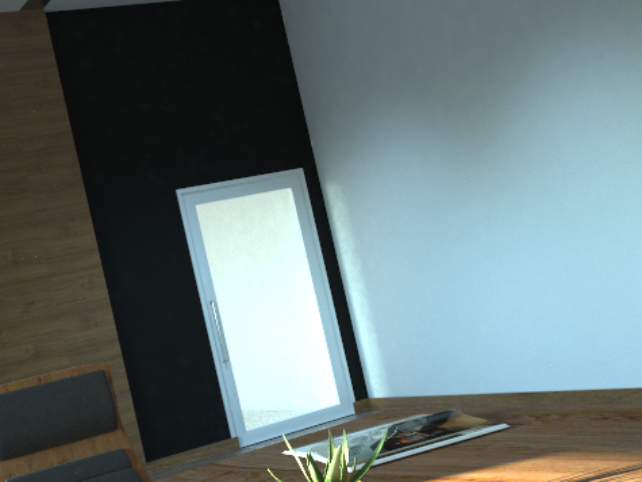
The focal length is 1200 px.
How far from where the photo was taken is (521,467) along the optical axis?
2.21 metres

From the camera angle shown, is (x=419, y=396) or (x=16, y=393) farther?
(x=419, y=396)

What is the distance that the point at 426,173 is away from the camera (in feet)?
29.7

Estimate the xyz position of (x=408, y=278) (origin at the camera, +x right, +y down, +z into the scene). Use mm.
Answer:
(697, 296, 9501)

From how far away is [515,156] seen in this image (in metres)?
8.13

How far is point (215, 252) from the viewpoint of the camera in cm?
988

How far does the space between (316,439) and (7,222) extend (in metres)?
6.23

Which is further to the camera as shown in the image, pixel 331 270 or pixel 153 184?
pixel 331 270

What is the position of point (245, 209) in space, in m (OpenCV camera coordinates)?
(-0.64, -0.27, 10.06)

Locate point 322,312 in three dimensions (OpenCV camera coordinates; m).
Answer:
(0.01, 0.61, 10.25)

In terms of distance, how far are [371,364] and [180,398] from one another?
1713mm

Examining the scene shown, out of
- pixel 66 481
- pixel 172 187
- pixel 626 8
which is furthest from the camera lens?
pixel 172 187

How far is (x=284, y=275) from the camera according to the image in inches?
400

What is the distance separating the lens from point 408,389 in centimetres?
979

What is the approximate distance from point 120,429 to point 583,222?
4.77 m

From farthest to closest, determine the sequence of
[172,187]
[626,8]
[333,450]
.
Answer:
[172,187], [626,8], [333,450]

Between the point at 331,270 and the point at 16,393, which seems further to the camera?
the point at 331,270

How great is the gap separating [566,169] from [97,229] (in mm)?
3747

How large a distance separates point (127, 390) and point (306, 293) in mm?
1840

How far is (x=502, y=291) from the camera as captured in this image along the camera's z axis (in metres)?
8.51

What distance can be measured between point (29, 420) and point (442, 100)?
5.80m

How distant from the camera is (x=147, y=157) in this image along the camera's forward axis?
9.67 meters

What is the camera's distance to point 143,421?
368 inches
